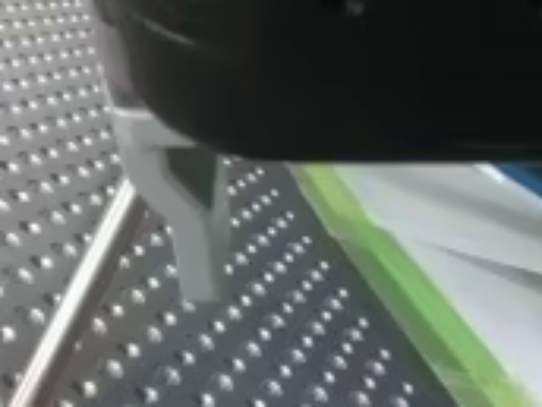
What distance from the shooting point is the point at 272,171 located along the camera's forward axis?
494 mm

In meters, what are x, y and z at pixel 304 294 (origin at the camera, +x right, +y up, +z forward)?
(0.014, -0.038, 0.392)

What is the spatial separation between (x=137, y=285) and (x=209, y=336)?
3.1cm

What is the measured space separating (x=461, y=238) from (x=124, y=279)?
0.27 metres

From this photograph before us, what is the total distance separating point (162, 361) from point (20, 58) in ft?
0.69

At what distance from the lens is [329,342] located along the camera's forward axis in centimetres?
36.6

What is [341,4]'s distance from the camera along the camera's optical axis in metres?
0.08

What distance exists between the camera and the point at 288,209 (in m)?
0.46

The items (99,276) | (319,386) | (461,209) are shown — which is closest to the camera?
(99,276)

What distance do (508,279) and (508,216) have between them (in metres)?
0.12

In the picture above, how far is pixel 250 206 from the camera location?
441 millimetres

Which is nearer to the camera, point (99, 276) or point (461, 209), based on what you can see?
point (99, 276)

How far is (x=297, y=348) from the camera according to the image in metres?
0.35

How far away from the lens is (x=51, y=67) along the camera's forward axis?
469 millimetres

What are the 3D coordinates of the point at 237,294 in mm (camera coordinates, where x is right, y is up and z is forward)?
(-13, -35, 365)

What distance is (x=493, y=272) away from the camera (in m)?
0.53

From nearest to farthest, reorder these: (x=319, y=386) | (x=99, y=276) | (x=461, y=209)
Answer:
(x=99, y=276) < (x=319, y=386) < (x=461, y=209)

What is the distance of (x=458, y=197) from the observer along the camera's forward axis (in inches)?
24.83

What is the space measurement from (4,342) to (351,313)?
0.543 ft

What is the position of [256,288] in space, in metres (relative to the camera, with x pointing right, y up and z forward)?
(-0.006, -0.034, 0.379)

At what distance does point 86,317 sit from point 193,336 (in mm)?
112

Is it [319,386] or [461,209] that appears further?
[461,209]
